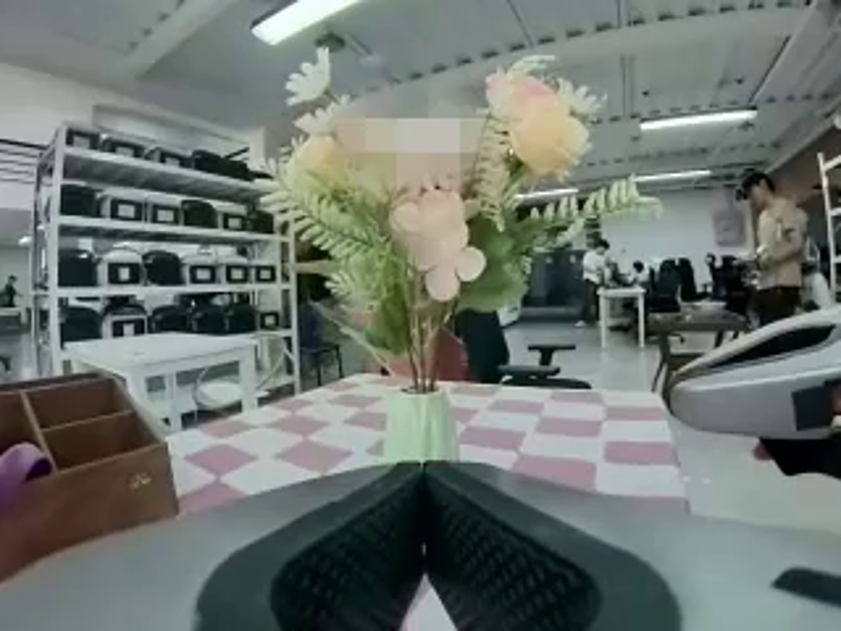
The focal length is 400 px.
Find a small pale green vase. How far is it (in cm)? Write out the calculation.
Pixel: (419, 424)
Edges: (387, 424), (455, 424)
Size in the image = 455 - 387 = 68 px
Real size ~ 4.7 cm
Distance from the camera = focal length * real size / size in the image = 400 * 4.7 / 68 = 27.6 cm
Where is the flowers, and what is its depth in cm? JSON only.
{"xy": [419, 193], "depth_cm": 18.5}
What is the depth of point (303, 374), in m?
3.872
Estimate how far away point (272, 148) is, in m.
3.823
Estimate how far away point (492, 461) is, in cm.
40.4
